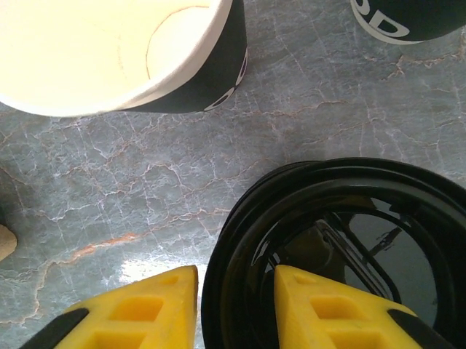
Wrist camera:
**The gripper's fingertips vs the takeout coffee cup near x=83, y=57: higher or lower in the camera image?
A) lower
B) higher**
A) lower

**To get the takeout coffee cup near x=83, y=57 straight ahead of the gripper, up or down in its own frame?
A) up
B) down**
A) up

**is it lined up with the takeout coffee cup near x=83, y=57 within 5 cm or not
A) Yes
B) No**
B) No

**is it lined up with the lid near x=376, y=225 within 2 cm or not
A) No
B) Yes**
A) No

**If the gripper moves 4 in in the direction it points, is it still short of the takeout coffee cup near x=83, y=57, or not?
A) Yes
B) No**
B) No

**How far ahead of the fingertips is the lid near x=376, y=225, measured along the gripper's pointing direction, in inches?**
0.6 in.

